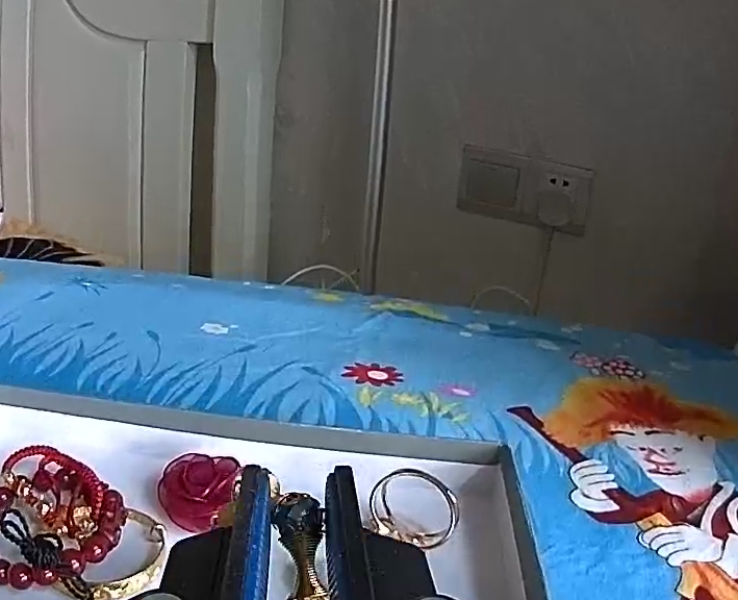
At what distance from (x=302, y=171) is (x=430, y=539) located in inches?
27.46

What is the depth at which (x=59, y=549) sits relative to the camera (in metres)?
0.219

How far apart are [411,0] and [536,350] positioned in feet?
1.711

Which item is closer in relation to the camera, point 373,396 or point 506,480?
point 506,480

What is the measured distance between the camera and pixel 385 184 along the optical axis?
87.7 centimetres

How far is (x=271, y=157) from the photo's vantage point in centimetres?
88.2

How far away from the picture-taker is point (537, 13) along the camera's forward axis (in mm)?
749

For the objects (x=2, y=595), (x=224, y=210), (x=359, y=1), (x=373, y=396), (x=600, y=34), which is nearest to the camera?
(x=2, y=595)

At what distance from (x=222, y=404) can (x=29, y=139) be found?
82.6 centimetres

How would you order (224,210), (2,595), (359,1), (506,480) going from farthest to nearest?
(224,210), (359,1), (506,480), (2,595)

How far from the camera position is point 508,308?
0.882 metres

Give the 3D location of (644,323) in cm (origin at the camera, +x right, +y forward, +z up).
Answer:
(38.4, 83.4, -2.9)

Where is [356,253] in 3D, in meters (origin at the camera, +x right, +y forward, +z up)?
(-0.017, 0.879, 0.063)

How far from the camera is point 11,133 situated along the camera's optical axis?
971 millimetres

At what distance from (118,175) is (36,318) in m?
0.537

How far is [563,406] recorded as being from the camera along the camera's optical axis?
1.399 feet

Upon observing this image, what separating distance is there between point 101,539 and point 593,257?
0.738 metres

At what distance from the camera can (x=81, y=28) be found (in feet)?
2.857

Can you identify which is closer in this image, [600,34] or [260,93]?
[600,34]

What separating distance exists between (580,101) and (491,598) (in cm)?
67.9

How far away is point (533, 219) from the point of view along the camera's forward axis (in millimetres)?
835

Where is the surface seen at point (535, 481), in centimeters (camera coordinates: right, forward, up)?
(9.6, 34.7, -10.1)

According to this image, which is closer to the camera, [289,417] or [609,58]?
[289,417]
